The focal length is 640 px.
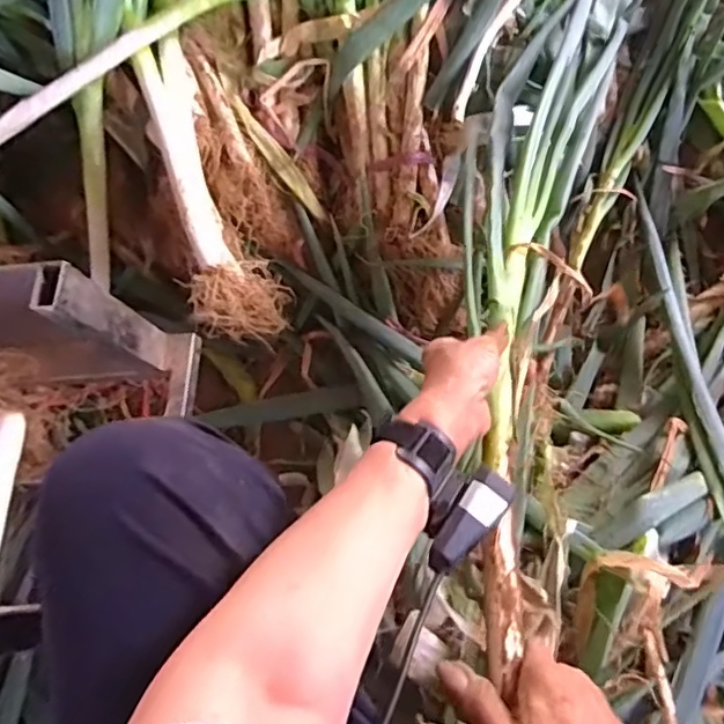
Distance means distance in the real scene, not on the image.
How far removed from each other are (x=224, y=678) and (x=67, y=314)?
1.181 ft

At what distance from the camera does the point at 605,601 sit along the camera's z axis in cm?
55.2

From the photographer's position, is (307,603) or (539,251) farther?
(539,251)

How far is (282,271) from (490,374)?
43.3 cm

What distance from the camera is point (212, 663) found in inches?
12.19

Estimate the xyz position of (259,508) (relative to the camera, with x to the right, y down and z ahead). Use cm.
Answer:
(-6.0, 9.1, 44.1)

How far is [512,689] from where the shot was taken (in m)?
0.391

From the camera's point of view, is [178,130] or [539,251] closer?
[539,251]

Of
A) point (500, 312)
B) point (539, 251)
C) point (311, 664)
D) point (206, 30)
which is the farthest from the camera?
point (206, 30)

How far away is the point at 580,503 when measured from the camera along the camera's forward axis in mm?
625

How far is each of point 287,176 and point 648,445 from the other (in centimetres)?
52.7

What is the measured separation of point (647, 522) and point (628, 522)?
17mm

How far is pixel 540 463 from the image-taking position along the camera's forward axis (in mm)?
631

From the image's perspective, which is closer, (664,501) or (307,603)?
(307,603)

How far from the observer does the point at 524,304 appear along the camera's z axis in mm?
579

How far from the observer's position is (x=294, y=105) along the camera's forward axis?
81.4 cm

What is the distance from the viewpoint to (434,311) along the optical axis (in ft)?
2.592

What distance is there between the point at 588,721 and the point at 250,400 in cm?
57.7

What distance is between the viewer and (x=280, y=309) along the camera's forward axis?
2.719ft

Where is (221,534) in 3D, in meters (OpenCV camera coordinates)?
(-0.076, 0.097, 0.405)

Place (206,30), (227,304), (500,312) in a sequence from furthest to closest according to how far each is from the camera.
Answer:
1. (206,30)
2. (227,304)
3. (500,312)

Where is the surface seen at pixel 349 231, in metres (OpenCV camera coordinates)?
(-0.010, -0.169, 0.820)

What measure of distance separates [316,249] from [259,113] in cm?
18.0
